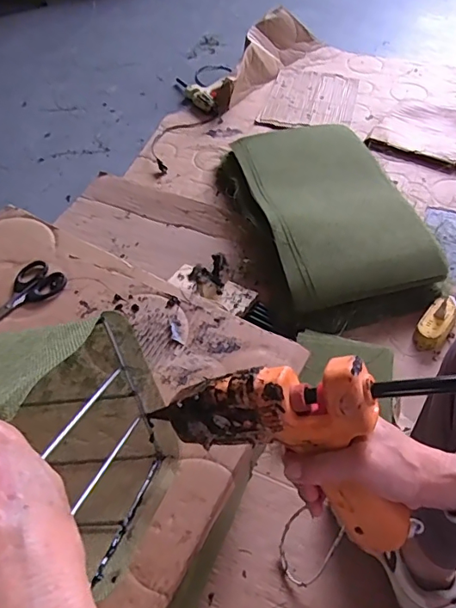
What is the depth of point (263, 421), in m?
0.33
